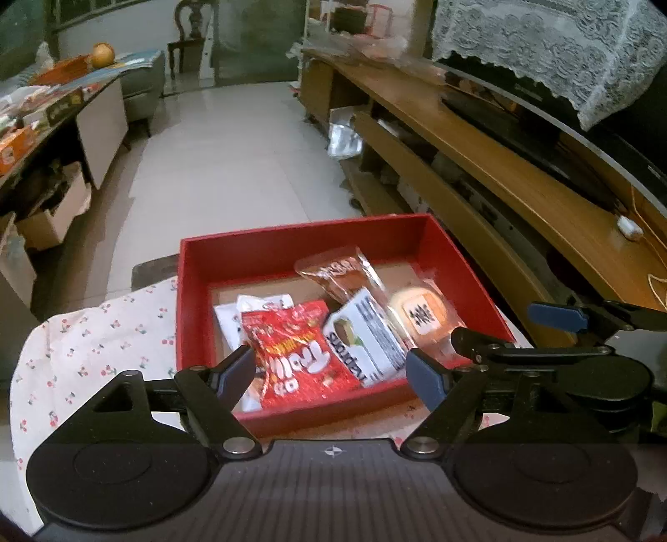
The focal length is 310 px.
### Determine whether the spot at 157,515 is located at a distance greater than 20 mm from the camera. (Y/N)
Y

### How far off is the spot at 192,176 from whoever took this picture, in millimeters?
1030 mm

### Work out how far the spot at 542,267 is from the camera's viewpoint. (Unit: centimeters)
37 cm

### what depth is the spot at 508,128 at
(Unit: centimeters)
53 cm

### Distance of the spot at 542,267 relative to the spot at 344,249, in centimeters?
28 cm

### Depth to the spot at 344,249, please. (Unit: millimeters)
344 mm

